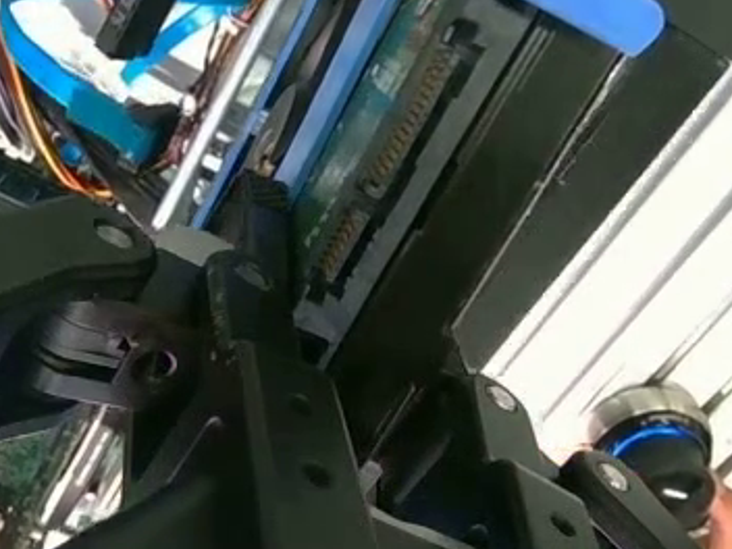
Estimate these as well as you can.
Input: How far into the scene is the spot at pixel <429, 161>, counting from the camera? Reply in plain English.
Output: Roughly 117 millimetres from the viewpoint.
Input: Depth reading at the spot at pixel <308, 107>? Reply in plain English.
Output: 167 millimetres, roughly.
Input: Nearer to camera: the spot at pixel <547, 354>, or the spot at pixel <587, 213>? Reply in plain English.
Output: The nearer one is the spot at pixel <587, 213>.
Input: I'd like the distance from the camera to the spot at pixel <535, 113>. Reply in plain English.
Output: I'd estimate 113 millimetres.
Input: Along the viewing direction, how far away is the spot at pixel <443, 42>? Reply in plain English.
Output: It's 116 millimetres away.
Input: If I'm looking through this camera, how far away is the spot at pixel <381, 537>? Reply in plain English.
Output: Around 87 millimetres.
